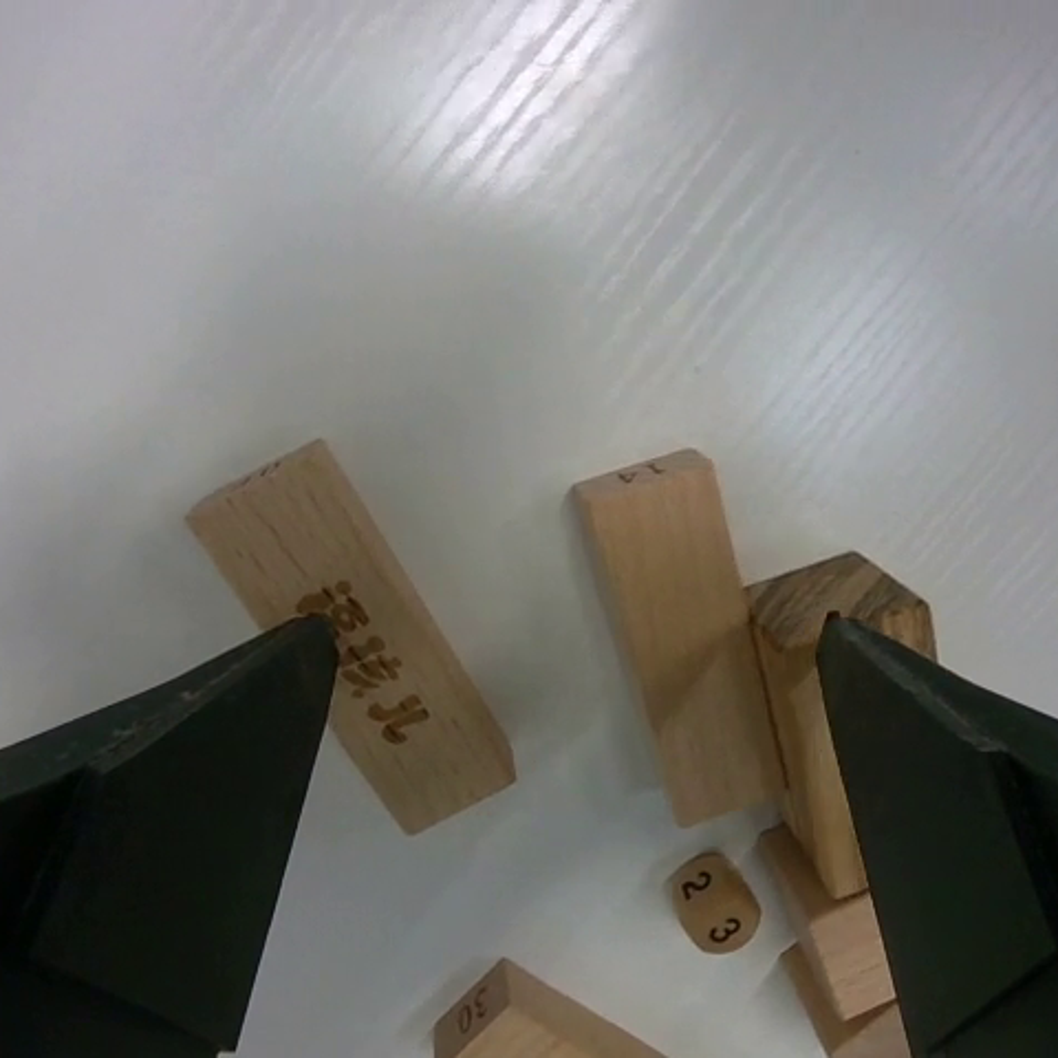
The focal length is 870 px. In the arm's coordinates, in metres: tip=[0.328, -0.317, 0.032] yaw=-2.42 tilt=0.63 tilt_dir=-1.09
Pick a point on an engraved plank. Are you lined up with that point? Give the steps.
Engraved plank: at (349, 635)
Where the gripper would land if it went straight down: (554, 592)
Gap right in the picture: about -0.038 m
Gap up in the picture: about -0.001 m
Picture right, in the arm's axes = (cos(yaw), sin(yaw)) = (cos(-2.42), sin(-2.42)) = (-0.751, -0.661)
Picture up, in the arm's axes = (-sin(yaw), cos(yaw)) = (0.661, -0.751)
Move = gap right * picture right + gap up * picture up = -0.038 * (-0.751, -0.661) + (-0.001) * (0.661, -0.751) = (0.028, 0.026) m
New position = tip + move = (0.328, -0.317) + (0.028, 0.026) = (0.356, -0.291) m
Length of the move = sqrt(0.028^2 + 0.026^2) = 0.038 m
Lined up (within 0.02 m)? 0.038 >= 0.02, so no
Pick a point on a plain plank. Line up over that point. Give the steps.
Plain plank: at (668, 629)
Where the gripper would land if it went straight down: (554, 592)
Gap right in the picture: about 0.021 m
Gap up in the picture: about -0.005 m
Picture right, in the arm's axes = (cos(yaw), sin(yaw)) = (cos(-2.42), sin(-2.42)) = (-0.751, -0.661)
Picture up, in the arm's axes = (-sin(yaw), cos(yaw)) = (0.661, -0.751)
Move = gap right * picture right + gap up * picture up = 0.021 * (-0.751, -0.661) + (-0.005) * (0.661, -0.751) = (-0.019, -0.010) m
New position = tip + move = (0.328, -0.317) + (-0.019, -0.010) = (0.309, -0.327) m
Length of the move = sqrt((-0.019)^2 + (-0.010)^2) = 0.021 m
Lined up already (within 0.02 m)? 0.021 >= 0.02, so no
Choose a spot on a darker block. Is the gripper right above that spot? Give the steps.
Darker block: at (834, 695)
Where the gripper would land if it went straight down: (554, 592)
Gap right in the picture: about 0.041 m
Gap up in the picture: about -0.007 m
Picture right, in the arm's axes = (cos(yaw), sin(yaw)) = (cos(-2.42), sin(-2.42)) = (-0.751, -0.661)
Picture up, in the arm's axes = (-sin(yaw), cos(yaw)) = (0.661, -0.751)
Move = gap right * picture right + gap up * picture up = 0.041 * (-0.751, -0.661) + (-0.007) * (0.661, -0.751) = (-0.035, -0.022) m
New position = tip + move = (0.328, -0.317) + (-0.035, -0.022) = (0.293, -0.339) m
Length of the move = sqrt((-0.035)^2 + (-0.022)^2) = 0.041 m
Lined up (within 0.02 m)? 0.041 >= 0.02, so no
